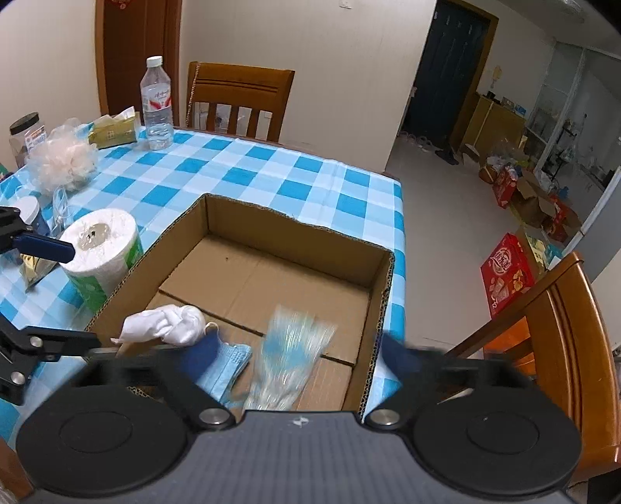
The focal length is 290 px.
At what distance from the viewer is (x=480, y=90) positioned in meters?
2.60

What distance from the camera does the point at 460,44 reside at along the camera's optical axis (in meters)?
2.34

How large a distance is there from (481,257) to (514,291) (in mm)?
545

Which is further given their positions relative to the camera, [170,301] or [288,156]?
[288,156]

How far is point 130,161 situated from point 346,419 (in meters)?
0.67

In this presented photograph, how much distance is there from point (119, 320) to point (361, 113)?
6.705 feet

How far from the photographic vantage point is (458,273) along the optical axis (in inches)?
62.24

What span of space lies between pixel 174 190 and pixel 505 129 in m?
3.72

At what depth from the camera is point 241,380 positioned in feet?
0.88

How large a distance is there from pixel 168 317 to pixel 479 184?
322.0 centimetres

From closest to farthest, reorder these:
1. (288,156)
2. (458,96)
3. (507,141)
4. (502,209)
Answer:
(288,156), (502,209), (507,141), (458,96)

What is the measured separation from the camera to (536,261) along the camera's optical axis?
3.895 feet

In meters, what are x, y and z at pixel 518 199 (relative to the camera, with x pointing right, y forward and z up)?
(2.189, 2.253, 0.682)

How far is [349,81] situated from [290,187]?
1.64m

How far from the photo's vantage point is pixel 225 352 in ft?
0.82

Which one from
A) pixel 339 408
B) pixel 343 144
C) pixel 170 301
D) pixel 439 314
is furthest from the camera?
pixel 343 144

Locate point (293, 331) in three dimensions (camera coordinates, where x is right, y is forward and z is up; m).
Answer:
(-0.009, 0.304, -0.069)

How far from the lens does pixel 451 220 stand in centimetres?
195.7

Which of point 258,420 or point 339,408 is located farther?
point 339,408

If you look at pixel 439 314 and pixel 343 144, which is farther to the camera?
pixel 343 144

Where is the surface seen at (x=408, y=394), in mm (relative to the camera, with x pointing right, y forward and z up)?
(27, 65, -32)

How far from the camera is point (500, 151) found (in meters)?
2.65

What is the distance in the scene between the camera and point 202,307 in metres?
0.32
